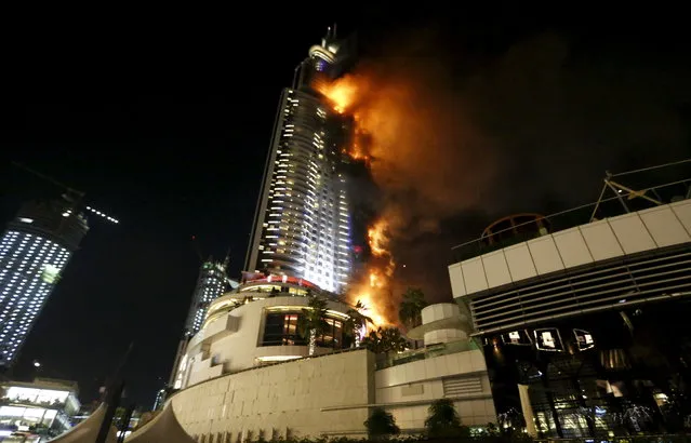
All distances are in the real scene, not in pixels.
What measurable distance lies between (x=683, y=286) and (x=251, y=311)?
5223 cm

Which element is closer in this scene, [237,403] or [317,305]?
[237,403]

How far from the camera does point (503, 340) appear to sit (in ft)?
65.8

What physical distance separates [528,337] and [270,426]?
24539 mm

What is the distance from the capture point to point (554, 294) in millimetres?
18625

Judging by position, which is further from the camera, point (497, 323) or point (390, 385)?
point (390, 385)

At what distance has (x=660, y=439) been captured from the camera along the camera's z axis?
955cm

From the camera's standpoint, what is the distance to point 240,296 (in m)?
64.4

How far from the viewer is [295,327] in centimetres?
5503

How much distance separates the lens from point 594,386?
17.7 m

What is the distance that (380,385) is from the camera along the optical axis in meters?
27.7

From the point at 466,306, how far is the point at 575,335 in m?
5.97

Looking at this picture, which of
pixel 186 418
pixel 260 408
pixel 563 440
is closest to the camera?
pixel 563 440

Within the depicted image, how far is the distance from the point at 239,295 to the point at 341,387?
4046 cm

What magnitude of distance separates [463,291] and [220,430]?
31.3m

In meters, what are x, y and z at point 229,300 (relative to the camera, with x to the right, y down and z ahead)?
(-21.63, 14.86, 64.94)

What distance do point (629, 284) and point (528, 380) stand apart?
7.38 metres

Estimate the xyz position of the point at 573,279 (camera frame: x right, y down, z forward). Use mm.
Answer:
(12119, 3073, 18453)

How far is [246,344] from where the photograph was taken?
53.0 metres

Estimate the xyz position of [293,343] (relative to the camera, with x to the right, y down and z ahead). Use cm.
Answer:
(-796, 1865, 5325)

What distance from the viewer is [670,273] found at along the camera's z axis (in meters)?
16.5

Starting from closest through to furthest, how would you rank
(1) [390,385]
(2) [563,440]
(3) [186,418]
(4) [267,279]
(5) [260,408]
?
(2) [563,440] < (1) [390,385] < (5) [260,408] < (3) [186,418] < (4) [267,279]

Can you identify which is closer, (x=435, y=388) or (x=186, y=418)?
(x=435, y=388)
